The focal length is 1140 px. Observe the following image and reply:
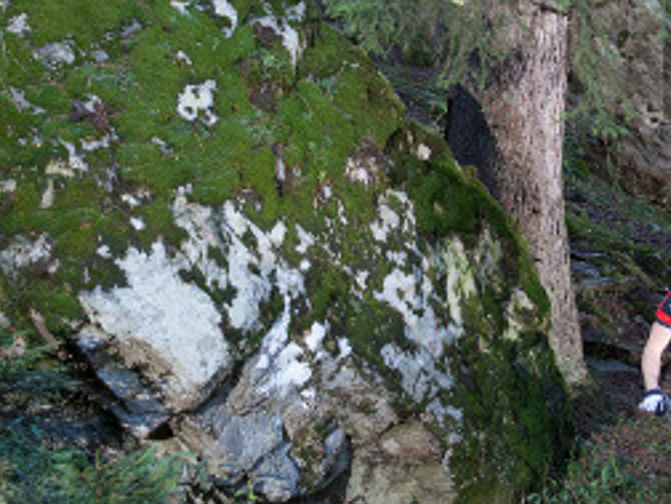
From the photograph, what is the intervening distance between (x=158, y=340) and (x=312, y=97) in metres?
1.85

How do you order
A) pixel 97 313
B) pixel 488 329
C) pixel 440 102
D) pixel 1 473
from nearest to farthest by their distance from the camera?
1. pixel 1 473
2. pixel 97 313
3. pixel 488 329
4. pixel 440 102

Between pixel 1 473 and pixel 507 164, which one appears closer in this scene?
pixel 1 473

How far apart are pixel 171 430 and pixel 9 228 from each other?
1292 mm

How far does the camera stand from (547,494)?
7.15m

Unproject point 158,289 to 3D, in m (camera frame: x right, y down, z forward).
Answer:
(-0.87, 0.18, 6.03)

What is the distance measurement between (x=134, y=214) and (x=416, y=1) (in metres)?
3.11

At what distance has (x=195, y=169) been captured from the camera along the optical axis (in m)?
6.37

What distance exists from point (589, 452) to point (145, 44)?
13.0 feet

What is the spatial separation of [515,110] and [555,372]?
1949 mm

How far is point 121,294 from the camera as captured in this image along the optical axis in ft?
19.6

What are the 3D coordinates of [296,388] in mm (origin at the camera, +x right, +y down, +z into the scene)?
(-184, 720, 6298)

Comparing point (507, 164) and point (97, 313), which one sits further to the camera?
point (507, 164)

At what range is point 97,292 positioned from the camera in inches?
234

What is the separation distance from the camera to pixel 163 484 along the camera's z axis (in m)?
5.16

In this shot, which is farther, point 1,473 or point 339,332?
point 339,332

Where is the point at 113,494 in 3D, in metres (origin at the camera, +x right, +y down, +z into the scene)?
(-0.90, 1.00, 5.06)

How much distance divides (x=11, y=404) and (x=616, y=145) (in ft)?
30.5

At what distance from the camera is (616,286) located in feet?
33.3

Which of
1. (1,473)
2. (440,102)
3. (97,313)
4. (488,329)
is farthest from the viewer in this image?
(440,102)

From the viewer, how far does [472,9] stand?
25.5 ft

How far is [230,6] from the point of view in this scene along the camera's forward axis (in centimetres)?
699

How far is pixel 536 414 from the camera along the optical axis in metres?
7.32
